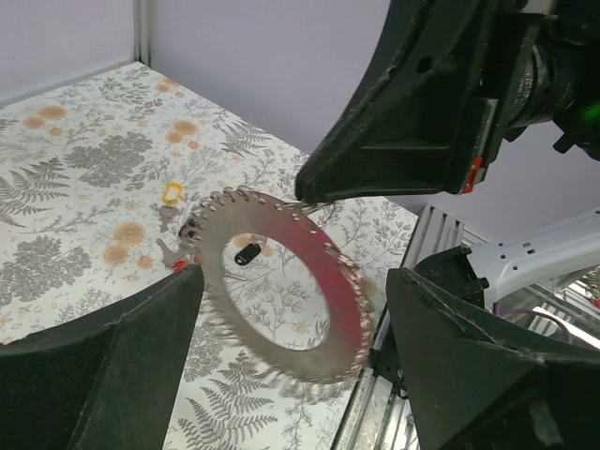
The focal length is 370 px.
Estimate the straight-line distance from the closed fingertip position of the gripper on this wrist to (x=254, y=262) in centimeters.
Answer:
39.7

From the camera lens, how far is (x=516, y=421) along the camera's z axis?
64 millimetres

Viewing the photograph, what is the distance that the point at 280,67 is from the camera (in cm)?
73.3

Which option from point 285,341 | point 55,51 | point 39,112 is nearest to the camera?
point 285,341

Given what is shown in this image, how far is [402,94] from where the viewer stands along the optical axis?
165 mm

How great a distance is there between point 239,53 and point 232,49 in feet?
0.064

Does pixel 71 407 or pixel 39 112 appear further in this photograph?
pixel 39 112

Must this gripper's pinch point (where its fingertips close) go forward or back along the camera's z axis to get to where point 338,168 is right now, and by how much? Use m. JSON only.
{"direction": "forward", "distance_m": 0.021}

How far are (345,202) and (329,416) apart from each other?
0.388 metres

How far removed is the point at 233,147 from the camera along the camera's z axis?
70.6cm

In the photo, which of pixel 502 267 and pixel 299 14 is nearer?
pixel 502 267

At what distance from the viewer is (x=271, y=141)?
29.78 inches

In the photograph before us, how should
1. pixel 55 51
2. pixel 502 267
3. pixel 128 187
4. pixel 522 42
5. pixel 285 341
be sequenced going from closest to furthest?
1. pixel 522 42
2. pixel 502 267
3. pixel 285 341
4. pixel 128 187
5. pixel 55 51

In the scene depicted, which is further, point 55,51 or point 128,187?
point 55,51

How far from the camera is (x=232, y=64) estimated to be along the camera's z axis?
2.544 feet

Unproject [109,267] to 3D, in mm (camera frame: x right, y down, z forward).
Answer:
(-249, 49, 468)

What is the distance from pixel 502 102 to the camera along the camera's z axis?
0.569 feet

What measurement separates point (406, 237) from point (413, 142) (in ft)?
1.684

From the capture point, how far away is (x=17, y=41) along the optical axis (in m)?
0.603

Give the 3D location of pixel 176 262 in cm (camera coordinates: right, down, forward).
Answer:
(-17.2, 4.4, 50.0)

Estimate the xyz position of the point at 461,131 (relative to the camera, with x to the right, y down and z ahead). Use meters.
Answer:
(0.079, -0.049, 0.181)

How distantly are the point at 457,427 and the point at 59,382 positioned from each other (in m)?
0.086

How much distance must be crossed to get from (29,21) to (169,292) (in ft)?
2.431

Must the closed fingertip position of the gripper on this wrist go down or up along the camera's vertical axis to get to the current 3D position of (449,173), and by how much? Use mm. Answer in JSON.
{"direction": "up", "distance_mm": 48}

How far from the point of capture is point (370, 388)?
1.520 feet

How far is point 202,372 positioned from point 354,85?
0.559 metres

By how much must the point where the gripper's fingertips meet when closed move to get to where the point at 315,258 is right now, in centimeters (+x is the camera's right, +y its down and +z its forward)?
(1.1, -0.4, 3.8)
